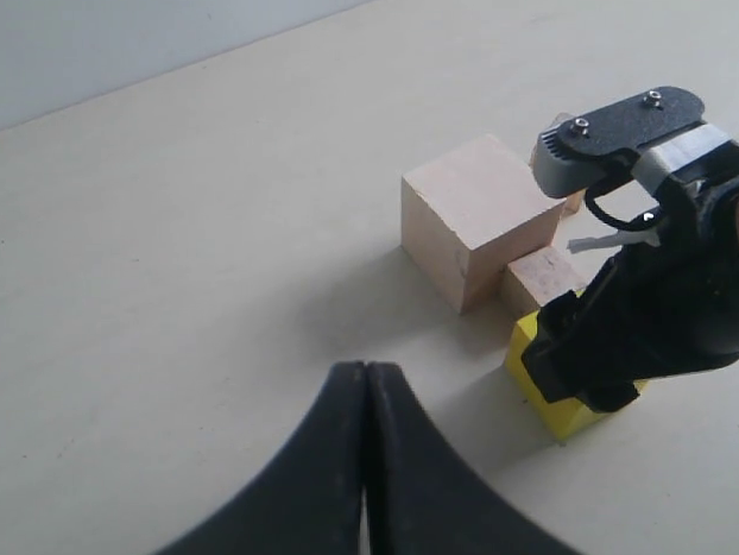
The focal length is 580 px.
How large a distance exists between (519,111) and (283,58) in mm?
254

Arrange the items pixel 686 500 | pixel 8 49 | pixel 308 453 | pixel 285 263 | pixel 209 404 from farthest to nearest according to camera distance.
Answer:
pixel 8 49 > pixel 285 263 > pixel 209 404 > pixel 686 500 > pixel 308 453

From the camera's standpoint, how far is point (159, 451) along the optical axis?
38.1 centimetres

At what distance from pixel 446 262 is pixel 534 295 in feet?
0.204

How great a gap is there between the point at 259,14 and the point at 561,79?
32.1 centimetres

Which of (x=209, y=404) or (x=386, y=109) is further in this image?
(x=386, y=109)

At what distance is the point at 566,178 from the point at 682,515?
0.726 ft

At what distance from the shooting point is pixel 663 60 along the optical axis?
0.589 m

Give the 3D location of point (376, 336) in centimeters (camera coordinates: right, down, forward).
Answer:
(0.5, 4.3, 42.2)

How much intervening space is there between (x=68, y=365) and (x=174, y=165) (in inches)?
7.89

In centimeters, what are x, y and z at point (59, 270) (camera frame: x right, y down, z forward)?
(-24.5, -0.6, 46.6)

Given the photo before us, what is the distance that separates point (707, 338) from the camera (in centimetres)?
24.0

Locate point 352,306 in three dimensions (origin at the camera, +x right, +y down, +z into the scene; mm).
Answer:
(-13, 21, 438)

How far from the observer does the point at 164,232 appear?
48.4cm

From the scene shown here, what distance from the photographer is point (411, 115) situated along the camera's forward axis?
556 millimetres

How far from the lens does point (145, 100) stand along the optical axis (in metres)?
0.583

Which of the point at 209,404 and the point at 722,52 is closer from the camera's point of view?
the point at 209,404

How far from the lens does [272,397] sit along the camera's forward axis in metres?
0.399

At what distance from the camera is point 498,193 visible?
15.29 inches

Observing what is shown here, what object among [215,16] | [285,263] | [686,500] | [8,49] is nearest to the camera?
[686,500]

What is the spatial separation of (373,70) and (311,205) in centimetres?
19.2

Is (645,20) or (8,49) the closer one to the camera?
(8,49)

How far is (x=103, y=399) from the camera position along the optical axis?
40.2 centimetres
